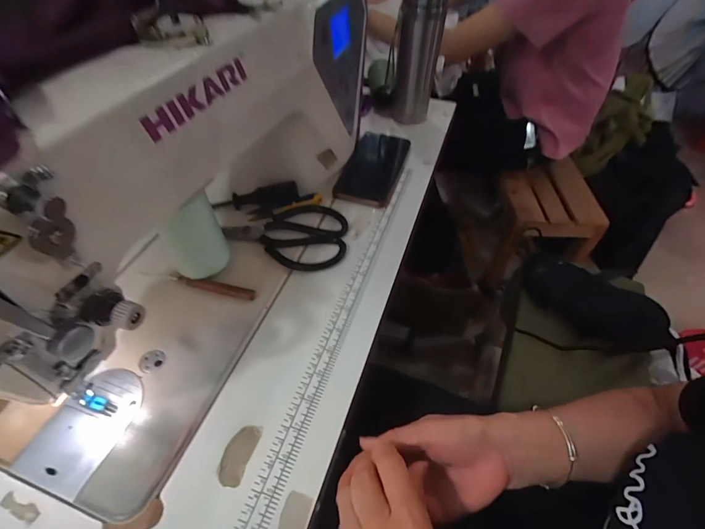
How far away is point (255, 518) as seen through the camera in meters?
0.272

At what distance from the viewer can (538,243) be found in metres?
0.919

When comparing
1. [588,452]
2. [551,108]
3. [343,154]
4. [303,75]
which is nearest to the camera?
[588,452]

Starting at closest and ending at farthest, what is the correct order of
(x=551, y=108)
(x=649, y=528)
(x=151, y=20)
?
(x=649, y=528) < (x=151, y=20) < (x=551, y=108)

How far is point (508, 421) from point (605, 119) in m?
1.359

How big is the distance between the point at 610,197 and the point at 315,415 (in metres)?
1.342

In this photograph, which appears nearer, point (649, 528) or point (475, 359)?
point (649, 528)

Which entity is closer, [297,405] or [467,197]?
[297,405]

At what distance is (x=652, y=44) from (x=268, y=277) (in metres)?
2.784

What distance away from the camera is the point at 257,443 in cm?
30.5

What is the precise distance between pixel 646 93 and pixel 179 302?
5.449 feet

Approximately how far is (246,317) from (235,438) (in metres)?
0.117

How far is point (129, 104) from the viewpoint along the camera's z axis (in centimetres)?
23.1

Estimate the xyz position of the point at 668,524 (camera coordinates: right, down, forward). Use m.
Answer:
(0.181, 0.149, 0.211)

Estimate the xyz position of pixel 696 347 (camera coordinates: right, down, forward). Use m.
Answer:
(0.789, 0.191, 0.843)

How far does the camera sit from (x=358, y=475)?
252mm

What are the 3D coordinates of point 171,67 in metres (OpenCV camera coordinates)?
(-0.127, -0.138, 0.258)

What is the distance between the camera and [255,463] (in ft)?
0.968

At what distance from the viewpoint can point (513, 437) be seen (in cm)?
30.8

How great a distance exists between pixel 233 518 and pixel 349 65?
0.492 m

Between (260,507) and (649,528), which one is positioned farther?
(260,507)

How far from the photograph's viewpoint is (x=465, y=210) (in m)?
1.496

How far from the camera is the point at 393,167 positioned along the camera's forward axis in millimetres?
563
